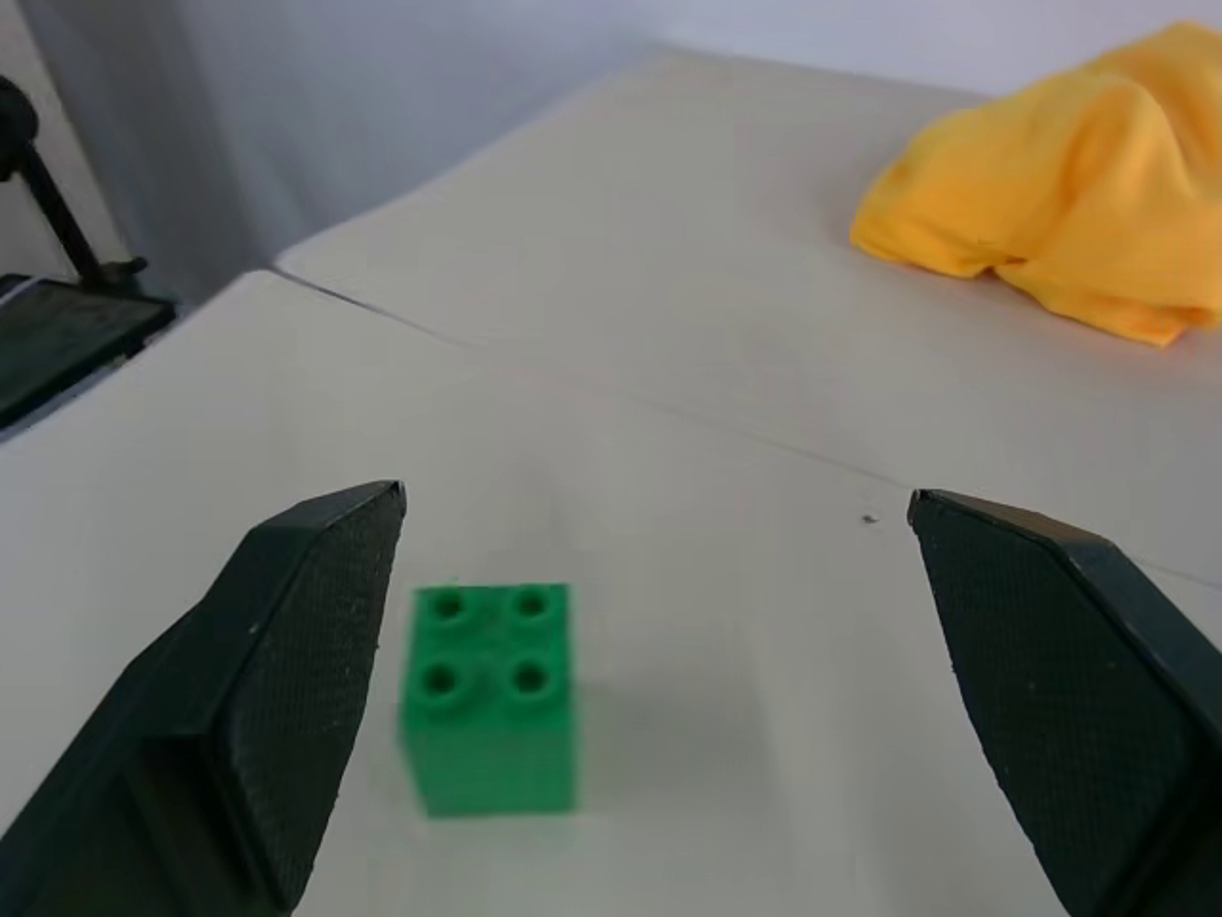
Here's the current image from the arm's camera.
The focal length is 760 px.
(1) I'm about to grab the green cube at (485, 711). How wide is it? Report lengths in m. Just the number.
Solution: 0.029
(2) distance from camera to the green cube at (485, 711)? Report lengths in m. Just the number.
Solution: 0.127
